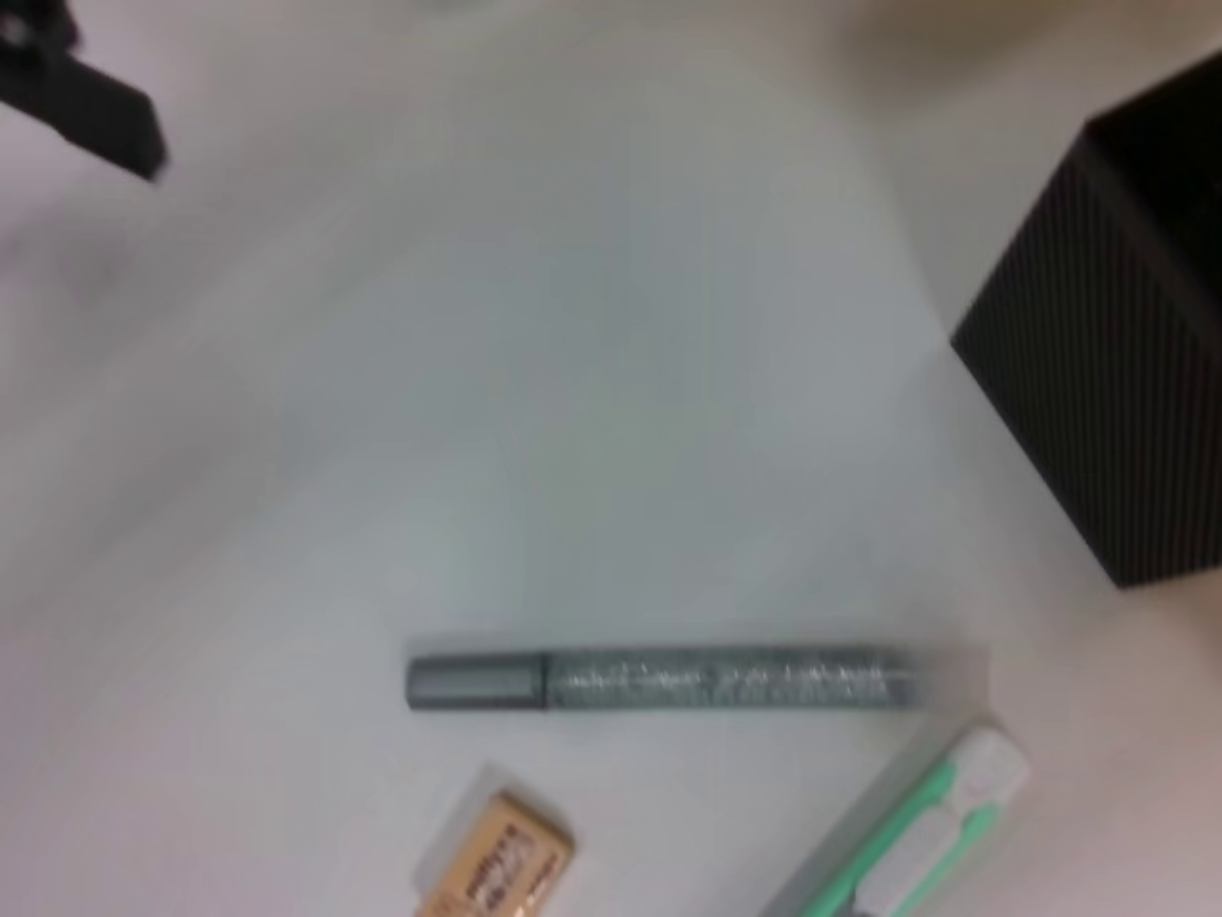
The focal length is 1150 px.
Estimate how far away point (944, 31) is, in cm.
29.6
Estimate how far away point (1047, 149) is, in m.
0.29
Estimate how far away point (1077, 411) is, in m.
0.23
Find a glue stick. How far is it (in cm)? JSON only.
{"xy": [671, 681], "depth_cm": 26.1}
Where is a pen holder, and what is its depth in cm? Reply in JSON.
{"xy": [1127, 402], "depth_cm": 21.0}
